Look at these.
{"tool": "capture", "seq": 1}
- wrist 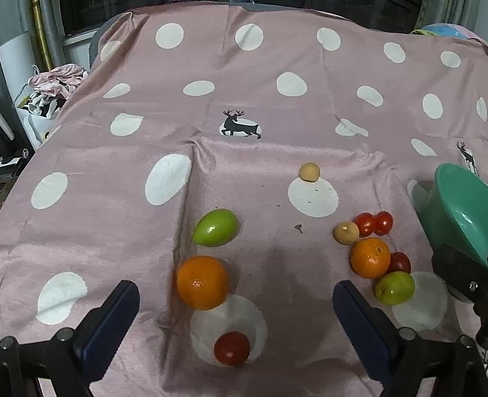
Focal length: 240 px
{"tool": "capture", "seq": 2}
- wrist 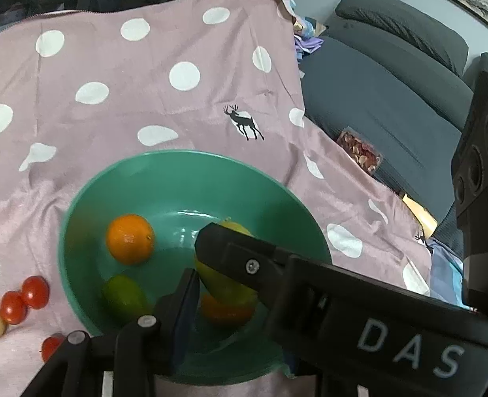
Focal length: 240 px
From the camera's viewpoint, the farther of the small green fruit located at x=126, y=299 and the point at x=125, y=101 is the point at x=125, y=101.
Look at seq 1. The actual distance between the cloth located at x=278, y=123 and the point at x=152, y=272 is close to 317 mm.
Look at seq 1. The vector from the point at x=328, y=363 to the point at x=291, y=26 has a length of 639 mm.
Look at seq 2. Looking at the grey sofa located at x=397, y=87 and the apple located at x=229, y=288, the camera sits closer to the apple.
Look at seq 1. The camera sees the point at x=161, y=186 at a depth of 270 mm.
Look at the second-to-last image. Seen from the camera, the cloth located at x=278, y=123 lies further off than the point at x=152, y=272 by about 210 mm.
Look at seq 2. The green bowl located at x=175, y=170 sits 236 mm from the camera.
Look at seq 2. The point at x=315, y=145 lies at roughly 593 mm from the camera.
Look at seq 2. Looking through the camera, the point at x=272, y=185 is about 240 mm away.
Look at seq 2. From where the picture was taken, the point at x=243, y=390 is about 150 mm away.
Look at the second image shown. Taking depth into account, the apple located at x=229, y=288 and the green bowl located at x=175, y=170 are 158 mm apart.
